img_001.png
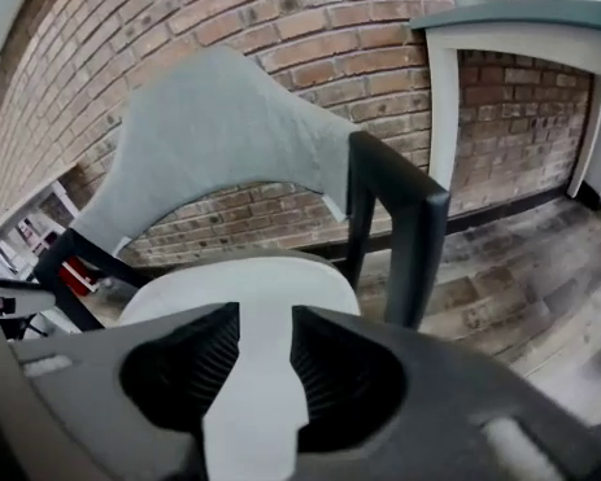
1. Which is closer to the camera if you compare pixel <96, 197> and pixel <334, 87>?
pixel <96, 197>
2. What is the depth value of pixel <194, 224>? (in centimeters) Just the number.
69.5
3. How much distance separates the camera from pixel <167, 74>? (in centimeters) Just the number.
22.1
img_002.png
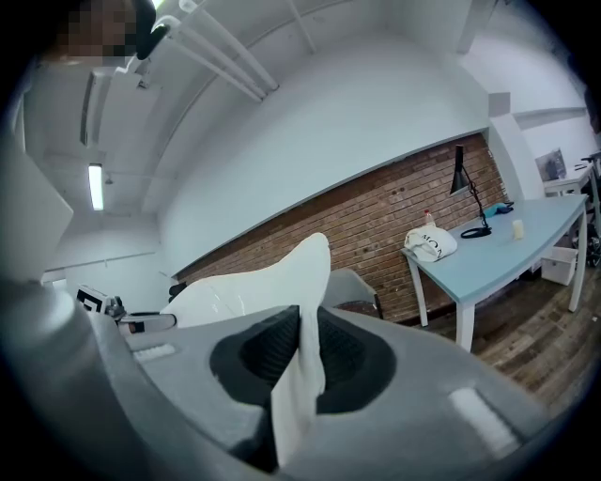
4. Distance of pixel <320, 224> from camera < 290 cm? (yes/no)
yes
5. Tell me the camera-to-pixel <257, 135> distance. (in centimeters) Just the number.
125.4
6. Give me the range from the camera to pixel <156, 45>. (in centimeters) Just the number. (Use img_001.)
25.0
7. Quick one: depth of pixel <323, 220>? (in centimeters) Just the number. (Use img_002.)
124.2
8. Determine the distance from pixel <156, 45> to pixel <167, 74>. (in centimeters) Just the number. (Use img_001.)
21.6
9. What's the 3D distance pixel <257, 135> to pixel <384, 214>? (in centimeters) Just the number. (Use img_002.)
144.9
